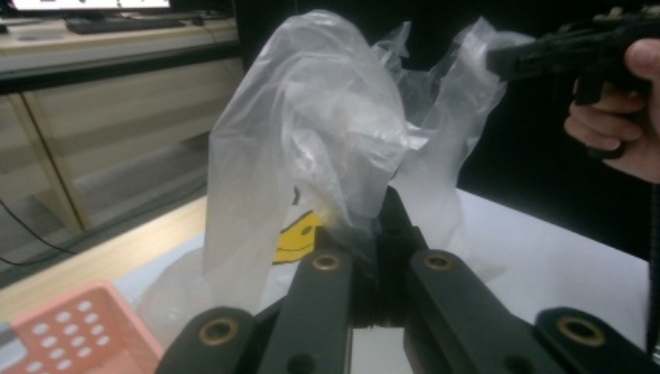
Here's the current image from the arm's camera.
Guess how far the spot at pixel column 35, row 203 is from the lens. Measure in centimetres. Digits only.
137.0

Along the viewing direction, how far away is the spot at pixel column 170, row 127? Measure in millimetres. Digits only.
1603

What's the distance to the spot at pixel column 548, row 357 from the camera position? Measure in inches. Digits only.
1.9

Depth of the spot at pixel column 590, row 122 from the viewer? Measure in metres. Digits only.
0.266

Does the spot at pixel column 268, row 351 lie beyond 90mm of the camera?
no

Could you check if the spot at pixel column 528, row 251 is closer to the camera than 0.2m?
no

